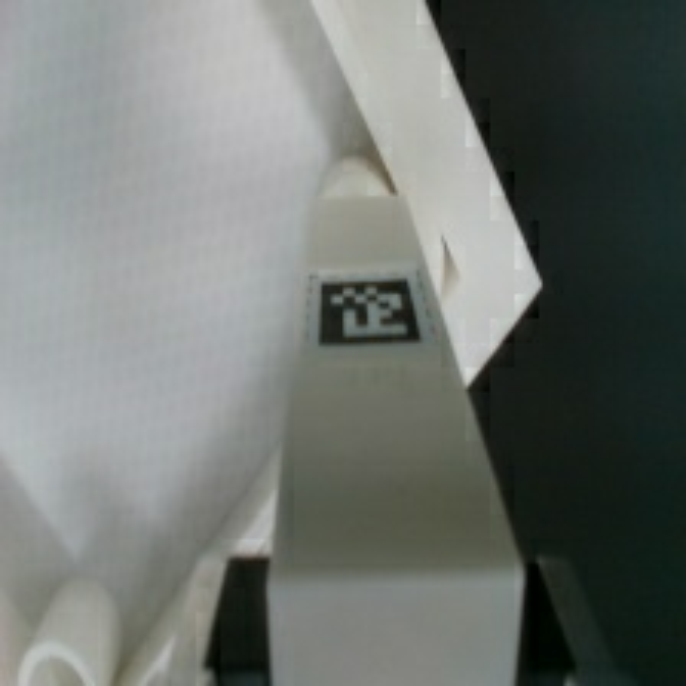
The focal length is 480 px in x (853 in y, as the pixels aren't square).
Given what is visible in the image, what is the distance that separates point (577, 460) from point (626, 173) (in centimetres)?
7.1

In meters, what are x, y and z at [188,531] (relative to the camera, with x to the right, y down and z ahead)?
(-0.072, 0.049, 0.219)

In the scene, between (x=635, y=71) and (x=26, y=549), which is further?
(x=26, y=549)

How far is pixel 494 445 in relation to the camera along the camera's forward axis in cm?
21.3

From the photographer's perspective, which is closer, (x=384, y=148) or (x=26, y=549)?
(x=384, y=148)

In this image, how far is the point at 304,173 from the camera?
189 millimetres

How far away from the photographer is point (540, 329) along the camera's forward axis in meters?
0.203

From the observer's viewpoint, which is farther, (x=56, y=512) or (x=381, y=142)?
(x=56, y=512)

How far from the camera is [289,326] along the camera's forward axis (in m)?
0.201

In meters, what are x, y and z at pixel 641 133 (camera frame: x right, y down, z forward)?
(0.114, -0.045, 0.188)

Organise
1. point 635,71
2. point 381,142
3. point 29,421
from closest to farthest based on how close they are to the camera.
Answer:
point 381,142 < point 635,71 < point 29,421

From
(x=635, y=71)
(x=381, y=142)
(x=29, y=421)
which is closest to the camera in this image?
(x=381, y=142)

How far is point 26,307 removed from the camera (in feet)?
0.656

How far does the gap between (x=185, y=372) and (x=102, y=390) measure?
0.036 meters

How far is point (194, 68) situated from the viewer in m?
0.183

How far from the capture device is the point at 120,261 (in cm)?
19.6

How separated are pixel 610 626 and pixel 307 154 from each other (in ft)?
0.616

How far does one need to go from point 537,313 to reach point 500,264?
0.138 feet

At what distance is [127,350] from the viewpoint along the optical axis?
20.3 centimetres

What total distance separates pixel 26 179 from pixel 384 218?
0.151 metres

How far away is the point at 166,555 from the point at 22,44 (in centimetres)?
13.1

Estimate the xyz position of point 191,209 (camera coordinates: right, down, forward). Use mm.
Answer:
(-62, -29, 192)

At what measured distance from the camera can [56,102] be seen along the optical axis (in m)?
0.185
